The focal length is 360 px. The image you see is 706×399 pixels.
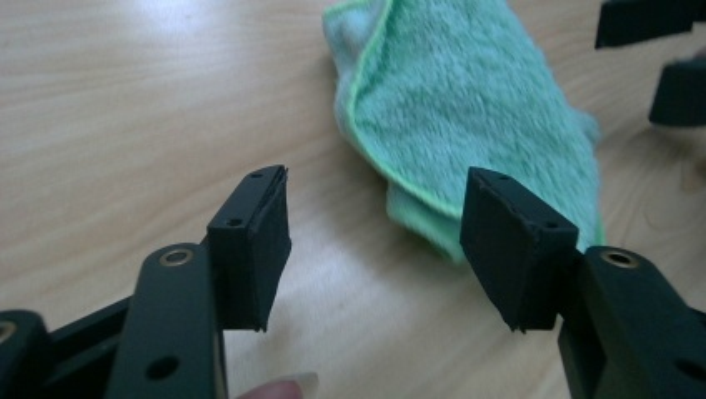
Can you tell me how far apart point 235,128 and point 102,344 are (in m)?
0.134

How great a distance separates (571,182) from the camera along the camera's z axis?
142 mm

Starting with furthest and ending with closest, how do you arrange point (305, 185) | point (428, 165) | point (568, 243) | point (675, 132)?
1. point (675, 132)
2. point (305, 185)
3. point (428, 165)
4. point (568, 243)

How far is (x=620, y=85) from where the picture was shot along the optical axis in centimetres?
25.3

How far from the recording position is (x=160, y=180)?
15.8 cm

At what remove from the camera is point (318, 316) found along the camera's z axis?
0.136 m

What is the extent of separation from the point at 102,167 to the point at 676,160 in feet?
1.023

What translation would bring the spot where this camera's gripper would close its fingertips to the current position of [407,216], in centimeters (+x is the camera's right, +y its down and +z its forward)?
(1.1, -0.1, 2.7)

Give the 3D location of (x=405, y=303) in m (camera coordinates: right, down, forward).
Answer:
(0.021, 0.041, 0.144)

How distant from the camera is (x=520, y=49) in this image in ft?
0.538

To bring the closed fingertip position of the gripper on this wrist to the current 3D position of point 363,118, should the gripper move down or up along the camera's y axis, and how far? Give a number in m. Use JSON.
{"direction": "up", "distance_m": 0.039}

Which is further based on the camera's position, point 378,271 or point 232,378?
point 378,271

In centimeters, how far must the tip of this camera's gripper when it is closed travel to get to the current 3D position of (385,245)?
4.5

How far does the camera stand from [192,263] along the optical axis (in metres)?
0.070

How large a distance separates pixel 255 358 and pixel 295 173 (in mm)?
81

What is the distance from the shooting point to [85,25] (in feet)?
0.669

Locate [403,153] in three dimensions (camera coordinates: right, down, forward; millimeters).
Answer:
(20, -18, 141)

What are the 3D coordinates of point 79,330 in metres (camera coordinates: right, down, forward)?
(-0.048, 0.023, 0.062)

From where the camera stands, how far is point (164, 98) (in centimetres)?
18.3

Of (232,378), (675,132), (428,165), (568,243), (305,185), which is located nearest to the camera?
(568,243)

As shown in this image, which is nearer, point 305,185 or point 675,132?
point 305,185

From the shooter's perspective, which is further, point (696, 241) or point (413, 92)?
point (696, 241)

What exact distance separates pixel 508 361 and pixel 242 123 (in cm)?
16.0

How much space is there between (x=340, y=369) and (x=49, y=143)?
0.159 metres

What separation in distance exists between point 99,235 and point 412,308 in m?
0.126

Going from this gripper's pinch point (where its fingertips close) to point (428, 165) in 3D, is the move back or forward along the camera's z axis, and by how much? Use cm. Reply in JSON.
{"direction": "forward", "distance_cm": 2.8}

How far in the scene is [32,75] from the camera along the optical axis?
179 millimetres
